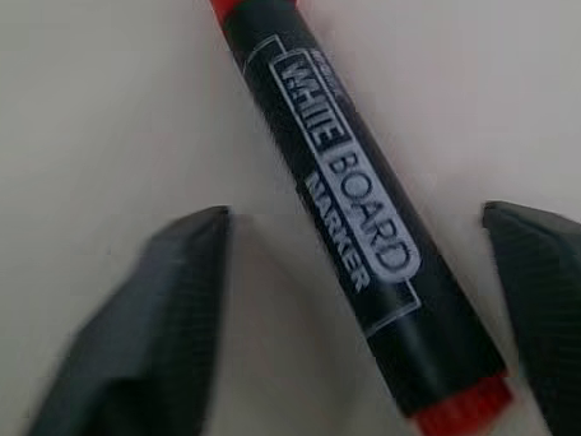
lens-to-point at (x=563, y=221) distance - 0.082 m.
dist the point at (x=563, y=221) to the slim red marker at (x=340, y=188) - 0.038 m.
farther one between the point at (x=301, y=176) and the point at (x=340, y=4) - The point at (x=340, y=4).
